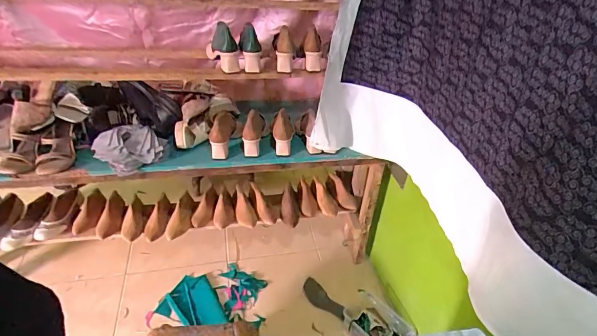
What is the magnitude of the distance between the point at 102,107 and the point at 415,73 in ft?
3.447

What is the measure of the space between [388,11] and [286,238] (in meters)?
1.134

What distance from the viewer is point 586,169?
554 mm

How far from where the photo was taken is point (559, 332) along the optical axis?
0.650 meters

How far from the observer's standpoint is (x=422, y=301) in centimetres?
143.7

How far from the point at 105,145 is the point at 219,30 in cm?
48.6

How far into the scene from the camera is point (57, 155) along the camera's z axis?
1.216 metres

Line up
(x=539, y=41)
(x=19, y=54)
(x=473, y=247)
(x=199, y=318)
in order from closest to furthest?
(x=539, y=41), (x=473, y=247), (x=19, y=54), (x=199, y=318)

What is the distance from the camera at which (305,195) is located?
66.05 inches

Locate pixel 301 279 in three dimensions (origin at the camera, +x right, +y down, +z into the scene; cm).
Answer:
(1.9, 48.1, 164.0)

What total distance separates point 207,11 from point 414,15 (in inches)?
27.66

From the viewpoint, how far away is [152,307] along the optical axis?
1532 mm

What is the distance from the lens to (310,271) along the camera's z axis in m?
1.675

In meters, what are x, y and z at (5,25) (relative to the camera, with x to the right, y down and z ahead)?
(-0.948, -0.464, 1.347)

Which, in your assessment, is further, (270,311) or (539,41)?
(270,311)

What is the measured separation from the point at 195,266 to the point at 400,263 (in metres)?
0.868

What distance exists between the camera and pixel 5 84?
1.263 meters

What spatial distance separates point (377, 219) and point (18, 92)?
1.324 metres

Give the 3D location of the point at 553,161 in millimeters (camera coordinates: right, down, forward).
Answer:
(440, -11, 622)

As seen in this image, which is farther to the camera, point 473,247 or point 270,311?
point 270,311

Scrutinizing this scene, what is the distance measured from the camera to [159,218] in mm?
1571

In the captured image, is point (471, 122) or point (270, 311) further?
point (270, 311)

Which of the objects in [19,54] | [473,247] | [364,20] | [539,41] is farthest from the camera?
[19,54]
